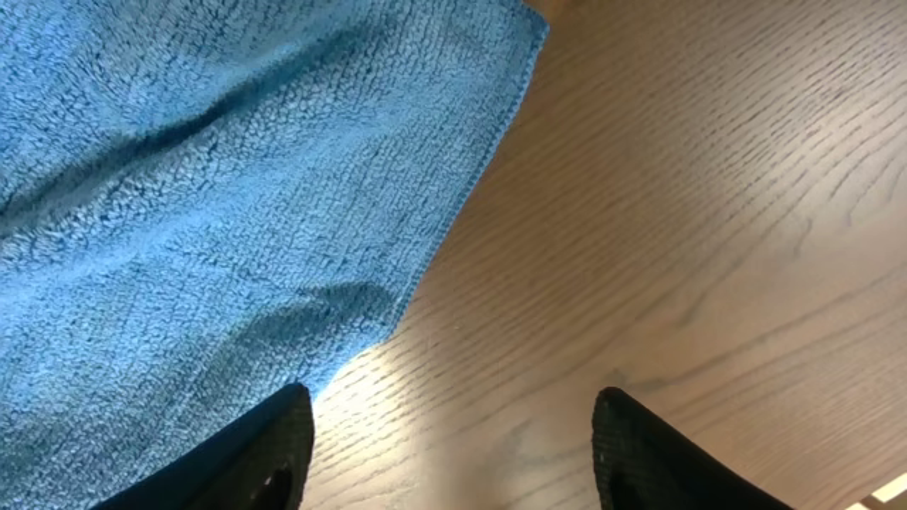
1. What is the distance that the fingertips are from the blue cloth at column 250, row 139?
I'd put it at 12.4 cm.
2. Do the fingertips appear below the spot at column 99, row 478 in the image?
No.
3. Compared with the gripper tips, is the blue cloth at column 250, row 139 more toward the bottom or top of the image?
The blue cloth at column 250, row 139 is nearer the top of the image than the gripper tips.
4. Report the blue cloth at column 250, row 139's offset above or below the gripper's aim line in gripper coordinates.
Move 4.0 cm up.
